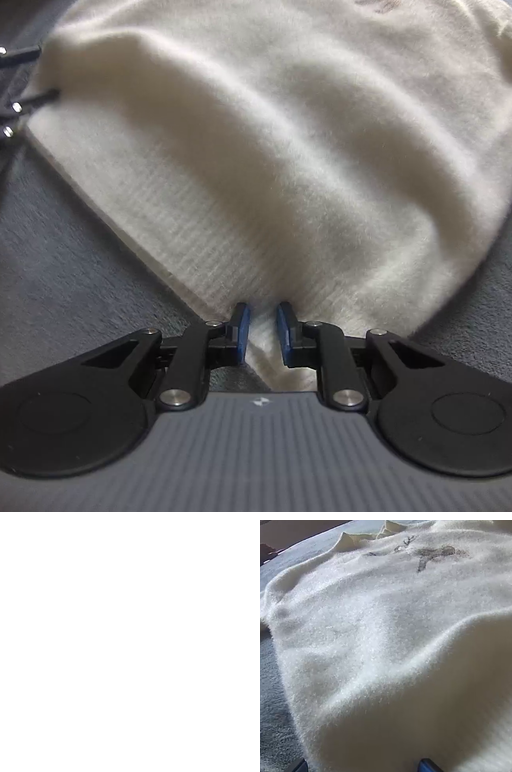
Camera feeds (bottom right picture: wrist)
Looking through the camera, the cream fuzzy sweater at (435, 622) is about 0.224 meters away.
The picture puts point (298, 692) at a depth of 0.167 meters.
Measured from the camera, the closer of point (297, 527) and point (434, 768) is point (434, 768).
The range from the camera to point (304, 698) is 0.160 meters.
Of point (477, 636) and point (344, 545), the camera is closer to point (477, 636).
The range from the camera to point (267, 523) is 1.588 meters.
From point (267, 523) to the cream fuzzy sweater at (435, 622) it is 1.768 meters.
